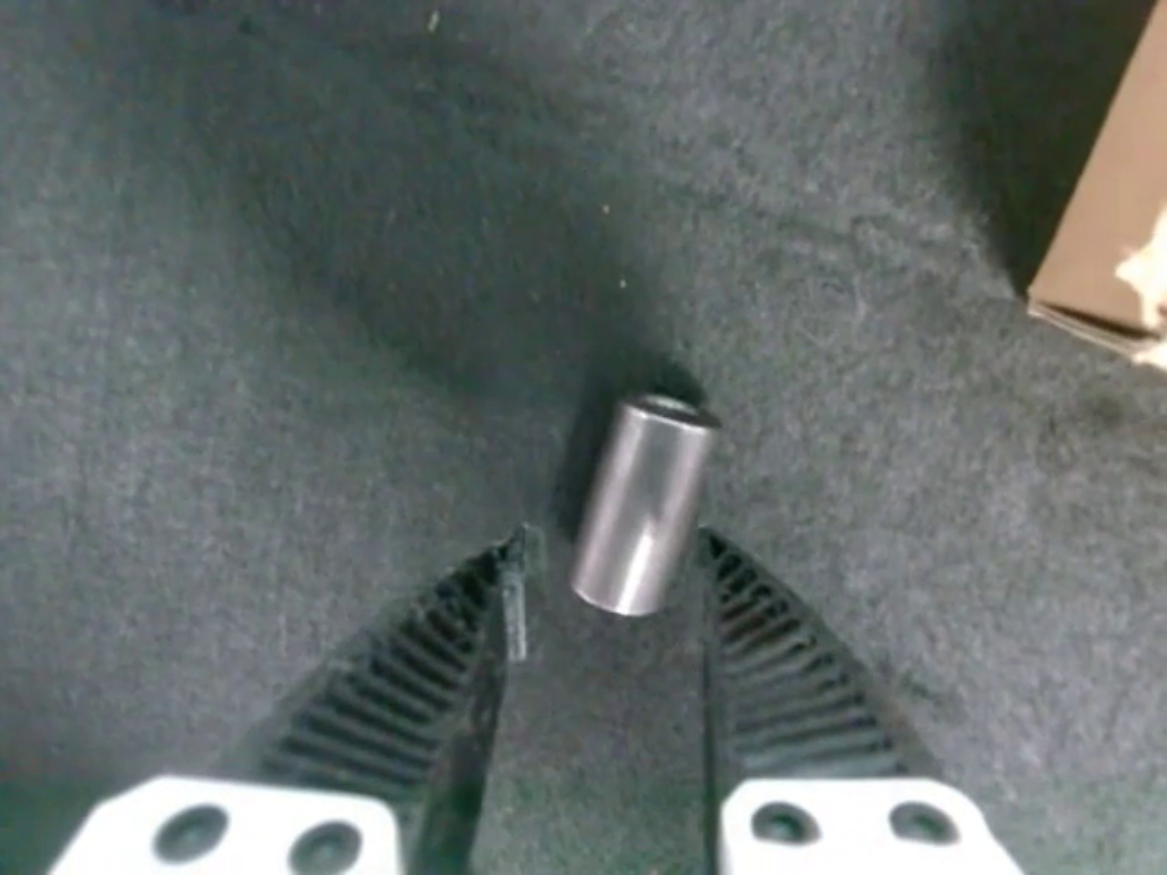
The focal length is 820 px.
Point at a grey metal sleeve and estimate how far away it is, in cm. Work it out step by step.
Location: (642, 500)
Edges: (610, 612), (675, 399)
Apparent size = sqrt((675 - 610)^2 + (612 - 399)^2) = 223 px
Physical size: about 3.8 cm
Depth = focal length * physical size / apparent size = 820 * 3.8 / 223 = 14.0 cm
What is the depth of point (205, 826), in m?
0.07
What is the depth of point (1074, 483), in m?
0.14
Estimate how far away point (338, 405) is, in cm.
15.0
